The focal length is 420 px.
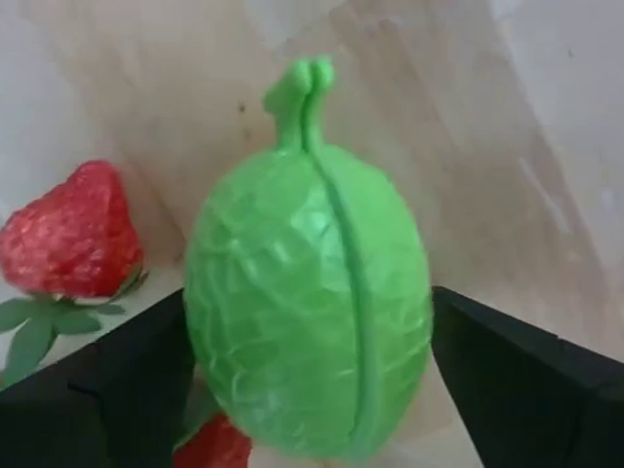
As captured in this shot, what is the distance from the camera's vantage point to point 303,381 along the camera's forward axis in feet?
0.249

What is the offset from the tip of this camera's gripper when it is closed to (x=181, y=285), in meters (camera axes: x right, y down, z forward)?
(-0.040, -0.004, 0.006)

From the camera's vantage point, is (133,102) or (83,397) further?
(133,102)

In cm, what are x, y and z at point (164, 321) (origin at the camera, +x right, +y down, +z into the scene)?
(-2.9, 1.7, 8.1)

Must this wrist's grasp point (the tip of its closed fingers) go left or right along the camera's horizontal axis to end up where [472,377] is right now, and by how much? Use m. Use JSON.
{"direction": "right", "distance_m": 0.029}

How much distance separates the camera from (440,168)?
0.324 ft

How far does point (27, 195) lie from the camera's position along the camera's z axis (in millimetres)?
110

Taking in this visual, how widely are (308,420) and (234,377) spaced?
0.016m

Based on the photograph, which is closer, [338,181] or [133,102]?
[338,181]

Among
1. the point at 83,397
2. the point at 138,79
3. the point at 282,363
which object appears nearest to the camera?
the point at 83,397

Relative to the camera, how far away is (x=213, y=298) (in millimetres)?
77

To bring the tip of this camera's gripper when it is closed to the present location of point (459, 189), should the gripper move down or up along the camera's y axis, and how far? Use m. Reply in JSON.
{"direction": "up", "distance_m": 0.028}

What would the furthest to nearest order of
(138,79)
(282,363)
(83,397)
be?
(138,79) > (282,363) > (83,397)

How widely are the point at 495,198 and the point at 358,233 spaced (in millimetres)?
44

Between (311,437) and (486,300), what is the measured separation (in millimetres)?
57

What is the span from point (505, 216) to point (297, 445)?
6.9 cm

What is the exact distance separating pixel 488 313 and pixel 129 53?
99 millimetres

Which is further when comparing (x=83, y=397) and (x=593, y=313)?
(x=593, y=313)

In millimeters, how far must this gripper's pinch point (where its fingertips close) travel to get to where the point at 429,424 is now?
50

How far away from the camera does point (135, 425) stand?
66 mm

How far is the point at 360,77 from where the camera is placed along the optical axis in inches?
3.69

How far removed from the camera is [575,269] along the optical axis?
0.342 feet

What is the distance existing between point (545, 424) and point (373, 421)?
29mm

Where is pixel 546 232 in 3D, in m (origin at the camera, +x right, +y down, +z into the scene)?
(0.055, 0.000, 0.102)

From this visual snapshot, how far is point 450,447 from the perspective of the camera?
4.95 inches

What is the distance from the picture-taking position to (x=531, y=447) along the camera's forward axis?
0.073 m

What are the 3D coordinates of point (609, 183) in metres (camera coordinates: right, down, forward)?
(0.065, -0.011, 0.097)
